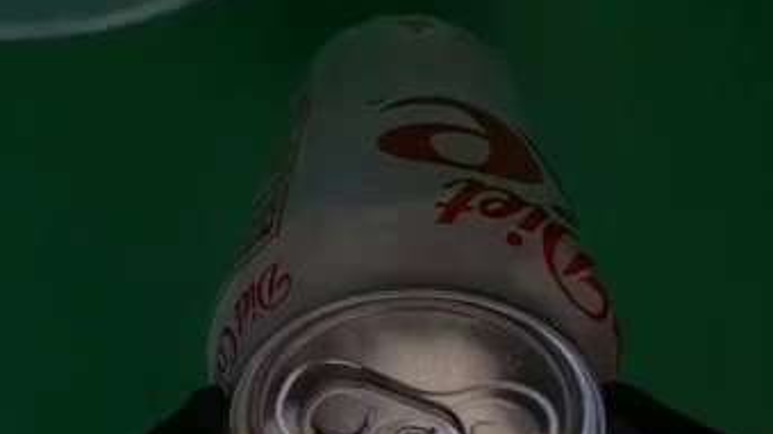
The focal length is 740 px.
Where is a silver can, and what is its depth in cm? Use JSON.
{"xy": [412, 346], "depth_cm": 9.8}
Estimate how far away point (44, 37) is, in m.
0.22
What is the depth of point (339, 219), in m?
0.10
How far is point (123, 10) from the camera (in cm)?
21.7
